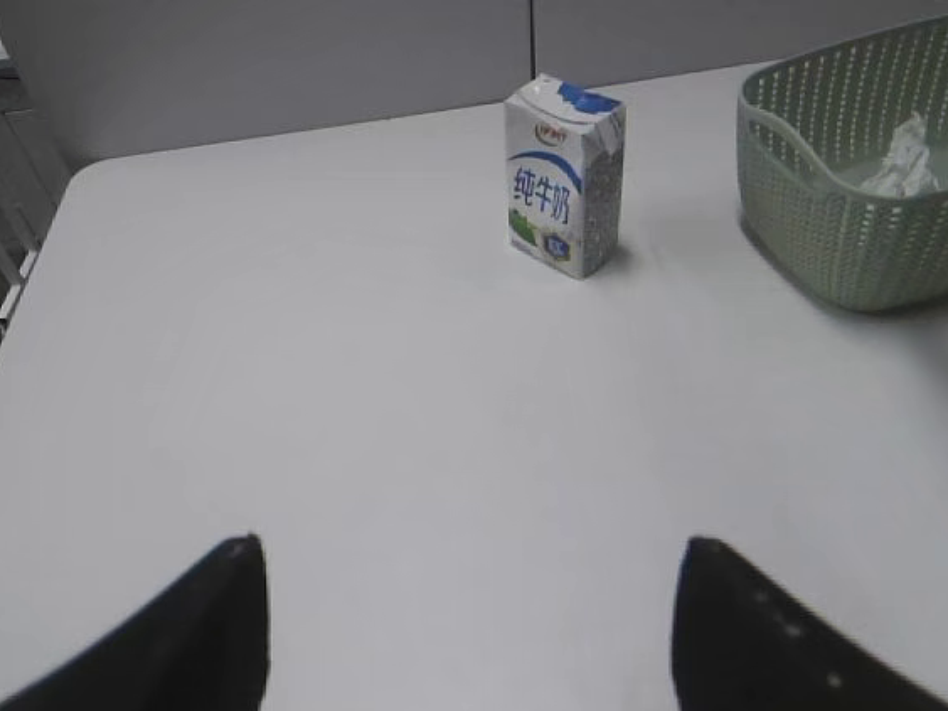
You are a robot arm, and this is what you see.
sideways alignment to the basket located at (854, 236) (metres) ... right 0.195
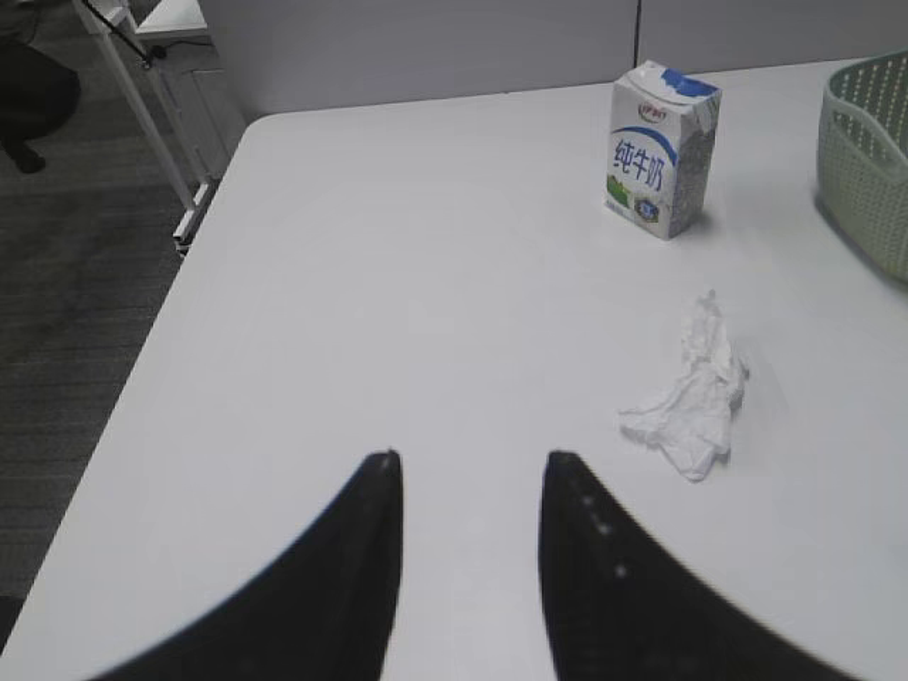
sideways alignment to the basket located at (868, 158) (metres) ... right 0.236
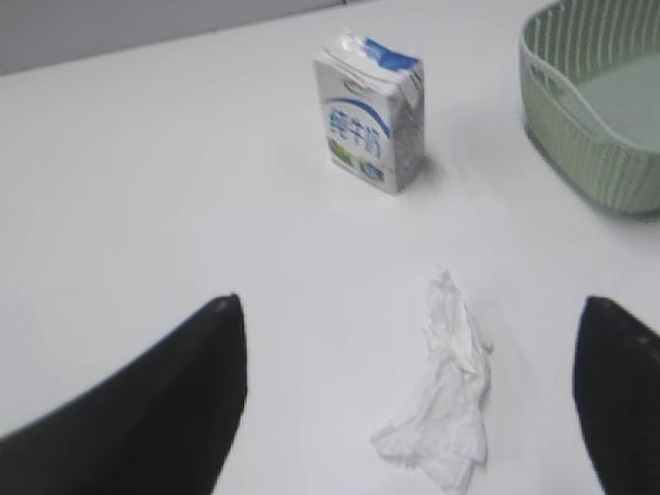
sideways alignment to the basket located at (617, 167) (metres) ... right 0.116
